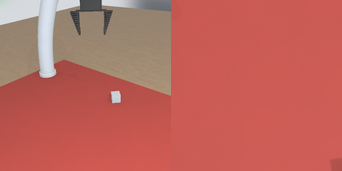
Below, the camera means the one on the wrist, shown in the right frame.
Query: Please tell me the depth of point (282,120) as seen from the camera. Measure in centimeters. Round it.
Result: approx. 41 centimeters
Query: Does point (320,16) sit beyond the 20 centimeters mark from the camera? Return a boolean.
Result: true
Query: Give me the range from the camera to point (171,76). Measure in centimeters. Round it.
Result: approx. 41 centimeters
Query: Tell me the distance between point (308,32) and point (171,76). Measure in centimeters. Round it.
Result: approx. 15 centimeters
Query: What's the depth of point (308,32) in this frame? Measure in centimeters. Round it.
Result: approx. 40 centimeters
